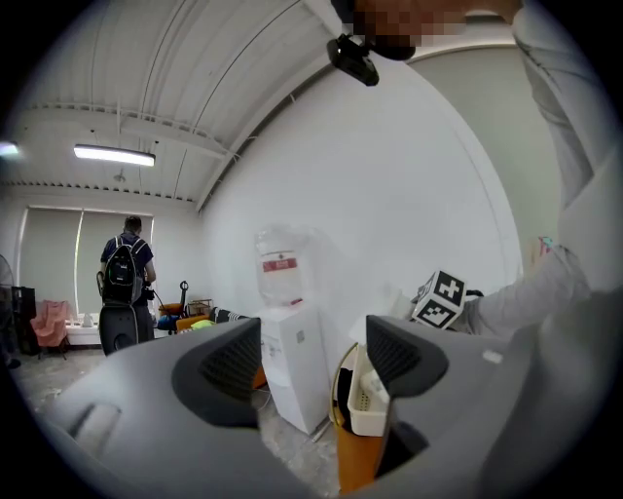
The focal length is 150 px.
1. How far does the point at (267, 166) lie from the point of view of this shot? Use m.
1.256 m
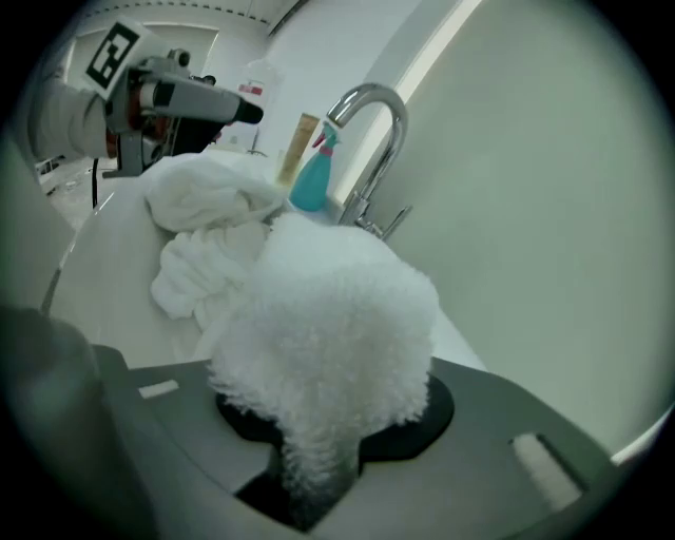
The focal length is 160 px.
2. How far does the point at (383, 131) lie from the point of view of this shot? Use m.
0.426 m
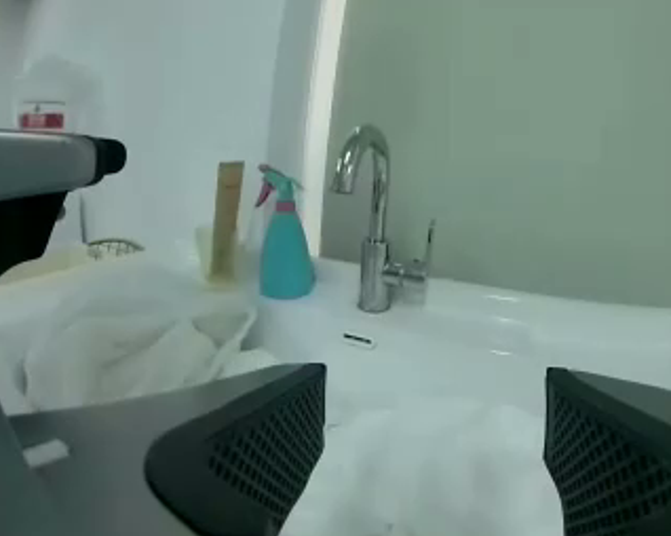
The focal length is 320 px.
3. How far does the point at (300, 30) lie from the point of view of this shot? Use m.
0.549 m
